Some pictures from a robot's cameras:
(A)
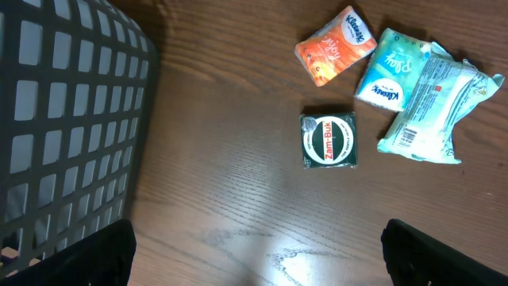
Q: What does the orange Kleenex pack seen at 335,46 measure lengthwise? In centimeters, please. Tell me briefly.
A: I'd guess 7.4 centimetres.
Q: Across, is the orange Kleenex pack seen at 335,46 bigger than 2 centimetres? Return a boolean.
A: True
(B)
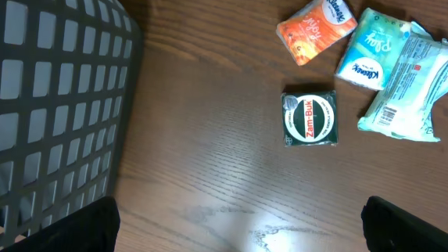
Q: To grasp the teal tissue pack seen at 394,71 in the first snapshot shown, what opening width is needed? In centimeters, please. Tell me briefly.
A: Roughly 5.1 centimetres.
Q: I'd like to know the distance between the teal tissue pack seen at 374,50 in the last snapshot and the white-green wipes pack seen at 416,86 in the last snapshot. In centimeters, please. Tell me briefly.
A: I get 5.6 centimetres.
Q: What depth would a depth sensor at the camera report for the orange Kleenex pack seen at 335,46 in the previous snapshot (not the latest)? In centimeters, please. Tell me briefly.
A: Depth: 26.9 centimetres.
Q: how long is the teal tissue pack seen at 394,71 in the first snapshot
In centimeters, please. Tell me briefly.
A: About 7.5 centimetres.
